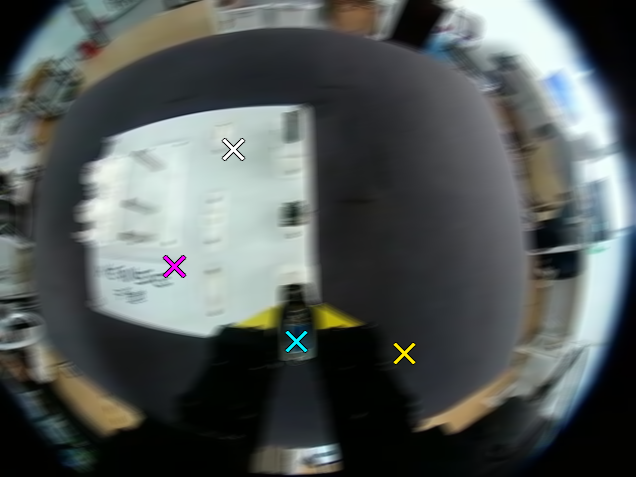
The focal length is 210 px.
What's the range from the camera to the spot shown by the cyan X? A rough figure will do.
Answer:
Somewhere near 10 centimetres.
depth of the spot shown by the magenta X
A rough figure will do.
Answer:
The camera is 18 centimetres from the spot shown by the magenta X.
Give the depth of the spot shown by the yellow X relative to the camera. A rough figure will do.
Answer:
About 20 centimetres from the camera.
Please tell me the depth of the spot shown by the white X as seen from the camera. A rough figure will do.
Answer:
Looks like 20 centimetres.
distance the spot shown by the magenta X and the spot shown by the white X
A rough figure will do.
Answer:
I'd say 14 centimetres.
